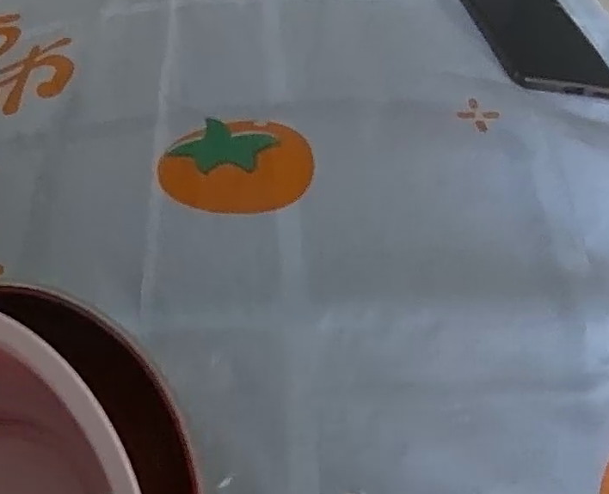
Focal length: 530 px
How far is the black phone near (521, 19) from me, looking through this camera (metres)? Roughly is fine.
0.29 metres
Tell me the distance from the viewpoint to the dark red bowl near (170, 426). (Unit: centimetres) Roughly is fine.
10 centimetres
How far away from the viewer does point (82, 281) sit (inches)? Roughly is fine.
7 inches
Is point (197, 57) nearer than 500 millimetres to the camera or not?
yes
